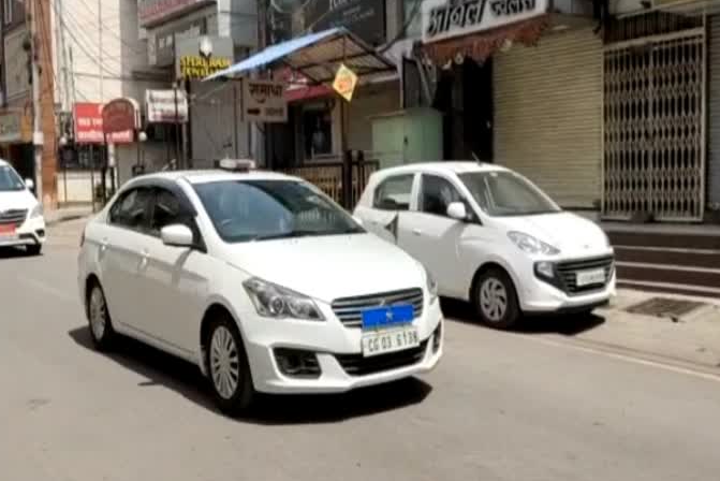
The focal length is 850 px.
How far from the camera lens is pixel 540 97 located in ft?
47.0

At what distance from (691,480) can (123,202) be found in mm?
5257

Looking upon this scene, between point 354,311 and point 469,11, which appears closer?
point 354,311

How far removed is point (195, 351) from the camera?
5.97 metres

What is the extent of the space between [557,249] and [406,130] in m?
7.13

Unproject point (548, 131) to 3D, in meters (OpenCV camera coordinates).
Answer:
(3.16, -1.82, 14.27)

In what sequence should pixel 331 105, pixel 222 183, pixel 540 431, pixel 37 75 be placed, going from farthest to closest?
pixel 37 75
pixel 331 105
pixel 222 183
pixel 540 431

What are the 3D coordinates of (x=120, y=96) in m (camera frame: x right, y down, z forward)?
(-8.41, -5.07, 29.80)

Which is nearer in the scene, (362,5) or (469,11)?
(469,11)

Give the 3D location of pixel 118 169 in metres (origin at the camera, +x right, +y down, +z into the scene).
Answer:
(-8.73, -2.58, 30.67)

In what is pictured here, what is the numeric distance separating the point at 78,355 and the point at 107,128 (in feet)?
63.0

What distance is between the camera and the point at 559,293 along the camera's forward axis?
27.0 ft

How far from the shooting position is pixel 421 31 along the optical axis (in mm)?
15484

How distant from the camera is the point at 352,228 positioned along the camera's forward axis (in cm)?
666

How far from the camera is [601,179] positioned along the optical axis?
13.4m

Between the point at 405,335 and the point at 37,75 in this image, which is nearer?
the point at 405,335

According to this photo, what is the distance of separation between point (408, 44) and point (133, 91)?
54.2 feet

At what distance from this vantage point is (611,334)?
8.38 m

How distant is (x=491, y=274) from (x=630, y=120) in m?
5.38

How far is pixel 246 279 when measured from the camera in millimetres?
5467

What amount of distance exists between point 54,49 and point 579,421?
951 inches

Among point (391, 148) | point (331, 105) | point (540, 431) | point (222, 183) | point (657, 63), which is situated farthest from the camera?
point (331, 105)

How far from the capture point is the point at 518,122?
14.8 meters
